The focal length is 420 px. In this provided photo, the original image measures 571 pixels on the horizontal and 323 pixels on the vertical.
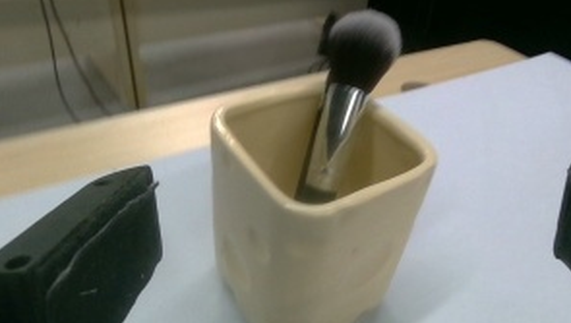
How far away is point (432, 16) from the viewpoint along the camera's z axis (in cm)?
141.4

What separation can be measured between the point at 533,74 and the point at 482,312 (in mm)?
394

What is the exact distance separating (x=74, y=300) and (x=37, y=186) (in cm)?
30.1

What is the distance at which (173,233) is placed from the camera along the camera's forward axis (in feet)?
0.897

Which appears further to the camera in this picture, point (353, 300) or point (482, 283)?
point (482, 283)

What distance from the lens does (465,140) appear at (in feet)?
1.260

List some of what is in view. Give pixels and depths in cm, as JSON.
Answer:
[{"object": "cup", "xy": [322, 231], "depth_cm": 15.2}]

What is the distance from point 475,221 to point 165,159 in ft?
0.780

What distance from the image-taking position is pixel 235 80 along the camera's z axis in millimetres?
1720

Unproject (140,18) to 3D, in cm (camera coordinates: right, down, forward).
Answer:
(-45.4, -45.2, 134.7)

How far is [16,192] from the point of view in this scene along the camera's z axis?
319 millimetres

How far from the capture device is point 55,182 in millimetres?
329

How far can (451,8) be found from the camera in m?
1.328

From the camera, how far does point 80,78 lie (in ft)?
4.367

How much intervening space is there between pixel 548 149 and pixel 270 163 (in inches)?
11.99

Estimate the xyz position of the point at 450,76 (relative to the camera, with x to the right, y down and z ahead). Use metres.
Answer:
(0.216, -0.112, 0.533)

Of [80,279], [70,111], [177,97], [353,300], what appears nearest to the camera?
[80,279]

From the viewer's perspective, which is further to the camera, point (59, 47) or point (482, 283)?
point (59, 47)
